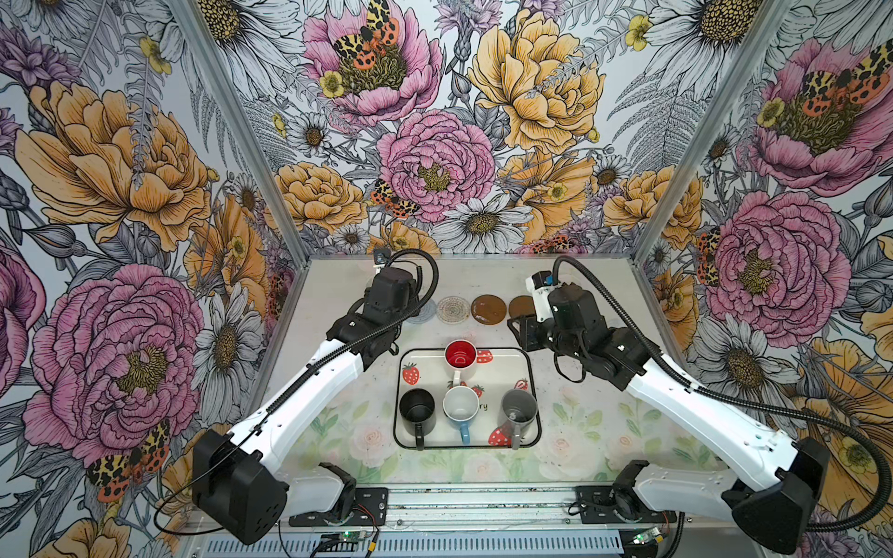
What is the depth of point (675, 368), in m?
0.48
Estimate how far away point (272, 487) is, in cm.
41.7
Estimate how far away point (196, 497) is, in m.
0.43
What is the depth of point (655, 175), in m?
1.05
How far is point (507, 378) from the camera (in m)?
0.94
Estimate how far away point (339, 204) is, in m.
1.13
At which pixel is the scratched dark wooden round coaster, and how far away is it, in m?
(488, 308), 1.099 m
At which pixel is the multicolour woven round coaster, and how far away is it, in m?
(452, 310), 1.094 m
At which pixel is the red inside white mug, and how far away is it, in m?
(460, 354), 0.957 m
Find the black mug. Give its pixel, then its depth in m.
(418, 406), 0.879 m
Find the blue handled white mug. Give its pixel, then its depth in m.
(461, 403), 0.860 m
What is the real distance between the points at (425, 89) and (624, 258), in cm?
88.4
